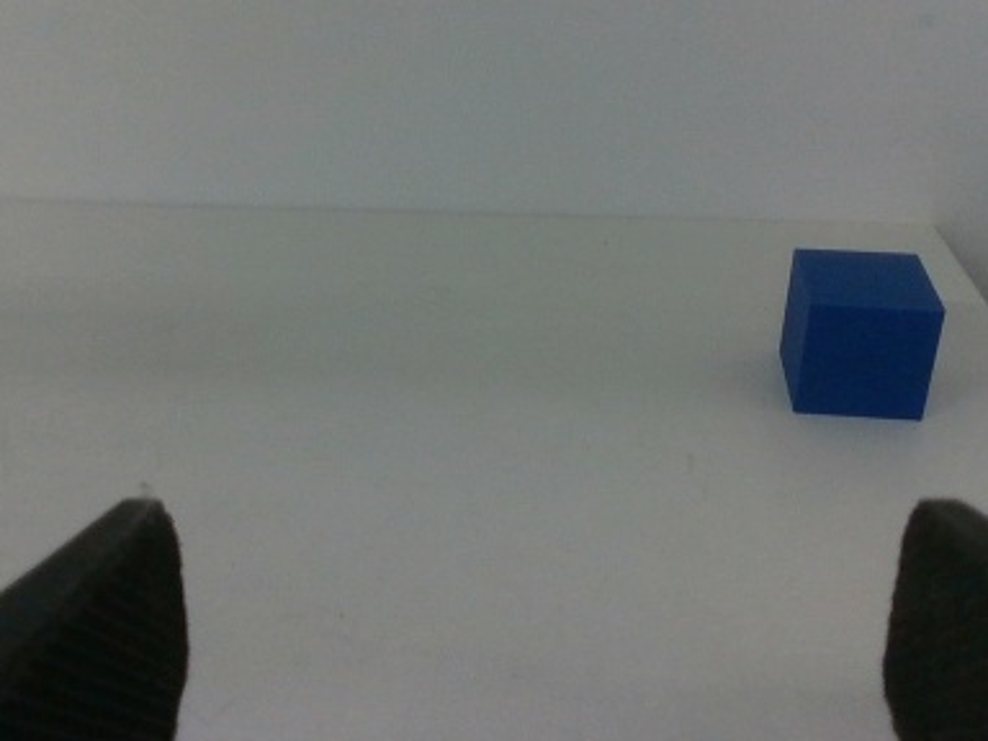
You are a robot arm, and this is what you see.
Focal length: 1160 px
The real-world width of the blue cube is close to 6.0 cm.
Looking through the camera, the blue cube is about 45.5 cm away.
